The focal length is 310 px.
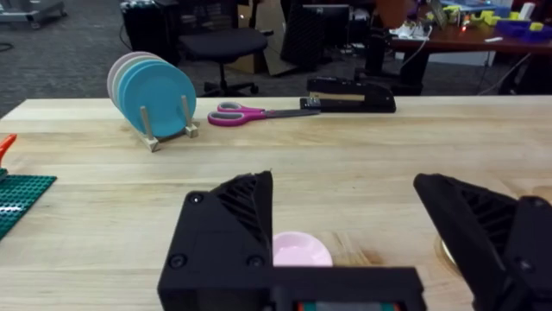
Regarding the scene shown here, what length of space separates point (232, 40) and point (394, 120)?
5.438ft

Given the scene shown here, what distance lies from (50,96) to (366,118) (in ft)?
9.38

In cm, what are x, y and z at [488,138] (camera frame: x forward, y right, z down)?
(53.5, 36.6, -3.4)

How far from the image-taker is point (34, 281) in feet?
1.05

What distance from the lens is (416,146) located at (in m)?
0.52

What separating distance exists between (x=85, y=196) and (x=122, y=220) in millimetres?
77

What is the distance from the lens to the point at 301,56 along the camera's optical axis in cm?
295.5

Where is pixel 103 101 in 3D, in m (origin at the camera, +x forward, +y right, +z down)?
(0.638, -0.346, -0.116)

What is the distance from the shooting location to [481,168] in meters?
0.47

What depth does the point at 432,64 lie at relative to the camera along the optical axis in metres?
3.11

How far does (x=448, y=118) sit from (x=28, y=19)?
16.889 feet

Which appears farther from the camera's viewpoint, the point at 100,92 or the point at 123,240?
the point at 100,92

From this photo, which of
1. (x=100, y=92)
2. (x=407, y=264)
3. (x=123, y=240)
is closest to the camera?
(x=407, y=264)

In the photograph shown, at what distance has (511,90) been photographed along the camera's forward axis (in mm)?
2394

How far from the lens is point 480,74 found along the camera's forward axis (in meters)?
2.90

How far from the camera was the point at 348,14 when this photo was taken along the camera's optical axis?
10.684ft

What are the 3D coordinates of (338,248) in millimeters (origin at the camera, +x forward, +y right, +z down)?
(353, 73, 101)

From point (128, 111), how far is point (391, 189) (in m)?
0.40

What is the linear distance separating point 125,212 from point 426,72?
10.302 feet

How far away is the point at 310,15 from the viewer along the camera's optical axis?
2.79m

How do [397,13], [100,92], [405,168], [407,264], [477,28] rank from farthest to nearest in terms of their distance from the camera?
[100,92], [397,13], [477,28], [405,168], [407,264]

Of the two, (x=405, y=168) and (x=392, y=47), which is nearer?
(x=405, y=168)
